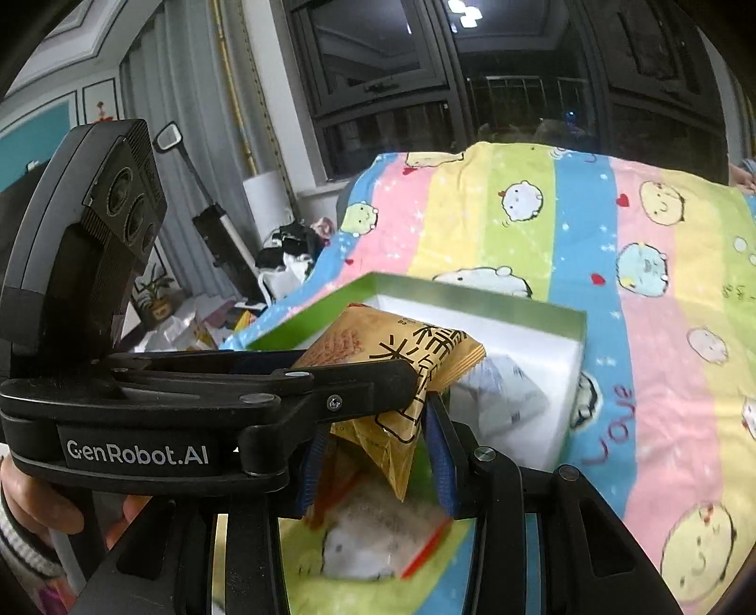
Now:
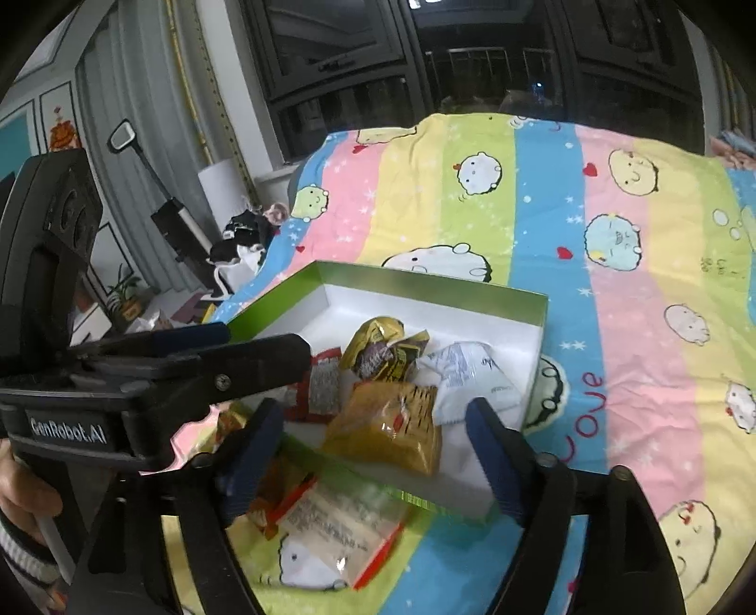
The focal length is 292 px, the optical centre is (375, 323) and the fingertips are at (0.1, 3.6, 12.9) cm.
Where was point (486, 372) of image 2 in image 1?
[518, 382]
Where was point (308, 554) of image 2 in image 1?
[355, 545]
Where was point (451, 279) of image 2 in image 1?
[501, 295]
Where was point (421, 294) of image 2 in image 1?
[472, 308]
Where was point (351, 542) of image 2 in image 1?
[401, 533]
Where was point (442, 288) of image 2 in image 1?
[492, 304]
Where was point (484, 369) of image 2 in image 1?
[516, 379]
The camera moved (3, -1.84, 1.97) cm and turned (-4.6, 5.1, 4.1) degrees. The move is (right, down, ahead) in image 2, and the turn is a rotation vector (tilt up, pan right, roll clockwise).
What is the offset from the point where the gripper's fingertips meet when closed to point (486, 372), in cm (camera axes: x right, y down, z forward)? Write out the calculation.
In image 1: (518, 382)
Lens distortion: too large to triangulate
Estimated depth ≈ 21.1 cm
Right of the camera ≈ 8.5 cm
Down from the camera ≈ 3.7 cm
From the fingertips = (right, down, depth) - fingertips = (8.5, 3.7, 21.1) - (0.1, 3.6, 12.9) = (8.4, 0.1, 8.2) cm
Would closing now pinch that exact spot? no
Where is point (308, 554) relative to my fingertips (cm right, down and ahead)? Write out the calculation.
In image 1: (355, 545)
Lens distortion: too large to triangulate
Estimated depth ≈ 16.3 cm
Right of the camera ≈ -5.0 cm
Down from the camera ≈ 17.1 cm
From the fingertips = (right, down, depth) - fingertips = (-5.0, 17.1, 16.3) - (0.1, 3.6, 12.9) = (-5.1, 13.5, 3.4) cm
Would closing now pinch that exact spot? no
